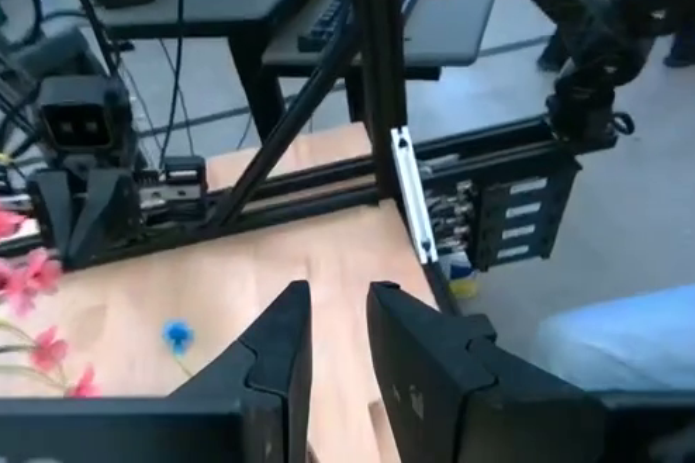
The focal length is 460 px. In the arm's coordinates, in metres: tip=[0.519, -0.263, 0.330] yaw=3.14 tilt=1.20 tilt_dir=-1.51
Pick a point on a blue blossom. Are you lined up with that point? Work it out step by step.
Blue blossom: at (177, 331)
Where the gripper would land, going straight down: below the image
Gap right in the image ≈ -0.191 m
Gap up in the image ≈ 0.222 m
Image right, in the arm's axes = (cos(yaw), sin(yaw)) = (cos(3.14), sin(3.14)) = (-1.000, 0.002)
Image up, in the arm's axes = (-sin(yaw), cos(yaw)) = (-0.002, -1.000)
Move = gap right · image right + gap up · image up = -0.191 · (-1.000, 0.002) + 0.222 · (-0.002, -1.000) = (0.191, -0.222) m
New position = tip + move = (0.519, -0.263) + (0.191, -0.222) = (0.710, -0.485) m
Distance to move = √(0.191² + (-0.222)²) = 0.293 m
Lined up (within 0.02 m)? 0.293 ≥ 0.02, so no
